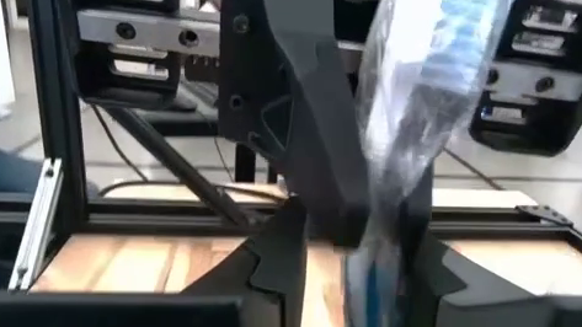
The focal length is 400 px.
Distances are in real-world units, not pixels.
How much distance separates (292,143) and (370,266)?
33 millimetres

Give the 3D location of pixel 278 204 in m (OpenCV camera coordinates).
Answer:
(-0.019, 0.063, 0.624)

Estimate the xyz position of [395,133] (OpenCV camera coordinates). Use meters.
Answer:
(0.020, -0.006, 0.077)

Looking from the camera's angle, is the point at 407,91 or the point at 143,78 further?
the point at 143,78

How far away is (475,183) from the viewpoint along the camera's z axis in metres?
3.160

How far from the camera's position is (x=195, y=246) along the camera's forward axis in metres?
0.534

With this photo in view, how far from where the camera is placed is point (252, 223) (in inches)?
22.28

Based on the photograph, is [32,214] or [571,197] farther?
[571,197]

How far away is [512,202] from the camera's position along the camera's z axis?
2.304 ft

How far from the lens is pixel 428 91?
7.5 cm

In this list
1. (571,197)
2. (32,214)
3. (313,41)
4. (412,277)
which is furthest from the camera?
(571,197)

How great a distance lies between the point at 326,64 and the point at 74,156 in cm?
49.8

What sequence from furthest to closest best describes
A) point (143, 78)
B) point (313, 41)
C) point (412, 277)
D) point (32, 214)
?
1. point (32, 214)
2. point (143, 78)
3. point (313, 41)
4. point (412, 277)

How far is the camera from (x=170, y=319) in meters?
0.035

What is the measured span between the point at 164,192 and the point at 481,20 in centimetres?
62.5

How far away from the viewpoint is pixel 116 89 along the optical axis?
5.72 inches

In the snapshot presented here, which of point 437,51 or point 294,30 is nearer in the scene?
point 437,51

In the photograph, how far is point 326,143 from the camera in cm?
7.7

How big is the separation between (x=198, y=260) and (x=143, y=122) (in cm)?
18.5

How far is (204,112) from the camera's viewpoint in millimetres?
912

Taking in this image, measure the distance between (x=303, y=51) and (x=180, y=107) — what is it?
0.849 m

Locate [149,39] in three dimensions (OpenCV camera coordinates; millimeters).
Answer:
(-46, -40, 128)
